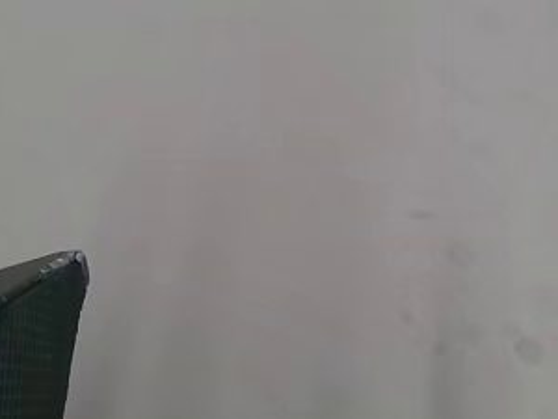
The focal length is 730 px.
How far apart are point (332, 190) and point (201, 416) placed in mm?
67

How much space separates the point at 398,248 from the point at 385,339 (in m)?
0.025

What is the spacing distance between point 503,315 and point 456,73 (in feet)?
0.262

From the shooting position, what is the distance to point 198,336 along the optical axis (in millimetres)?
154

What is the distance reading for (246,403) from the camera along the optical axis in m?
0.147

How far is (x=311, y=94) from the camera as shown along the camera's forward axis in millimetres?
202

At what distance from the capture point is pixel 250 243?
0.171 meters

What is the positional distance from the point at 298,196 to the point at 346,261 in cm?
2.2

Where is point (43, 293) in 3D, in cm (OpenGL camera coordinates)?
(-2.8, -1.0, -8.5)

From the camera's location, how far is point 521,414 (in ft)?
0.493

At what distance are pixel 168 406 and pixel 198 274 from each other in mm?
32

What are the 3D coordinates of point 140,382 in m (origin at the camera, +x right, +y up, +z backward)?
(-0.028, -0.035, -0.146)

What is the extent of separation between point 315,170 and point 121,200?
1.94 inches

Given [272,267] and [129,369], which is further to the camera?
[272,267]

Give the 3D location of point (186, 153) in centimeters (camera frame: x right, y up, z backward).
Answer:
(-2.4, 1.4, -18.5)

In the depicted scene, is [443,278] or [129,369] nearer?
[129,369]

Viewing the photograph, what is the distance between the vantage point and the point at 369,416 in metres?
0.148

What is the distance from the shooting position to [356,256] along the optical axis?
17.2 centimetres

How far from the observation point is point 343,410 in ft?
0.486

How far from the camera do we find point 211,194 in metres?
0.178
